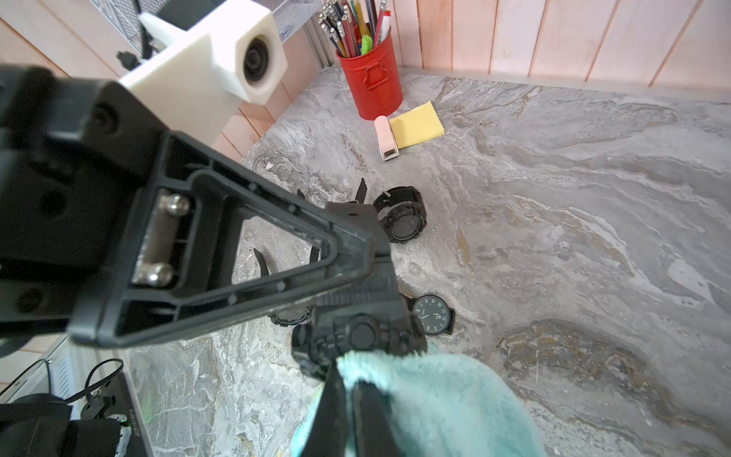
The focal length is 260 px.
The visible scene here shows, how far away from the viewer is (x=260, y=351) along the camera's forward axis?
34.5 centimetres

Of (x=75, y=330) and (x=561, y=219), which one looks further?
(x=561, y=219)

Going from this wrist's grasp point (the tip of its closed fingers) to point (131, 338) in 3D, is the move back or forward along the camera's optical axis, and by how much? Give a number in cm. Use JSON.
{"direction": "back", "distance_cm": 1.9}

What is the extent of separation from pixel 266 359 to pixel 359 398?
0.313 m

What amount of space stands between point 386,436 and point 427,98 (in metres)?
0.510

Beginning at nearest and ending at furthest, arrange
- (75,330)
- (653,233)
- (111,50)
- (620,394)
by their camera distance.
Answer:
(75,330)
(620,394)
(653,233)
(111,50)

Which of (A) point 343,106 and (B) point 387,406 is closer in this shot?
(B) point 387,406

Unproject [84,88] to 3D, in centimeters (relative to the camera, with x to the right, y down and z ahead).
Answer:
(-6.8, -3.3, 6.6)

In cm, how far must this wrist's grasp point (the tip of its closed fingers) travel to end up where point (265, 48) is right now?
14.0

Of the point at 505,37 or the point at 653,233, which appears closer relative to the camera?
the point at 653,233

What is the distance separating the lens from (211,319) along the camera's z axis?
0.082 meters

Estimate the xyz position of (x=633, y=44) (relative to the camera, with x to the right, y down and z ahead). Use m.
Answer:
(0.370, -0.220, 0.333)

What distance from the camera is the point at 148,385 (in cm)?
38.3

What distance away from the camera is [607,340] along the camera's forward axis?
0.747 feet

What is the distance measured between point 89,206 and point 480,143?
0.424 meters

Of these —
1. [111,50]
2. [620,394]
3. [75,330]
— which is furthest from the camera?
[111,50]

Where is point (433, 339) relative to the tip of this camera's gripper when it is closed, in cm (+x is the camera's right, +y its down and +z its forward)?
(8.6, 6.5, 18.3)

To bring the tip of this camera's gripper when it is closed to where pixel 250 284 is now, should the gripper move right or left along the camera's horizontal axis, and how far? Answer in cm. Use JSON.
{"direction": "left", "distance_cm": 3.8}

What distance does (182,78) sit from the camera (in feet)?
0.340

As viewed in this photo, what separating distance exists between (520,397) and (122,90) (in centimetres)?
32.5

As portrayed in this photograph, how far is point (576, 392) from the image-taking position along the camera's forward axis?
0.219m

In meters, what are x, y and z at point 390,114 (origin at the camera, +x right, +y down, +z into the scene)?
(0.077, -0.198, 0.490)

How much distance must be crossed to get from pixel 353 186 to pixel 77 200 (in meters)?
0.375

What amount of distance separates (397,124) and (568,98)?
0.247 metres

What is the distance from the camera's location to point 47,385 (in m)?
0.453

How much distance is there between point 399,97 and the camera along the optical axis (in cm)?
48.1

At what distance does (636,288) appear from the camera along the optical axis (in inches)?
9.36
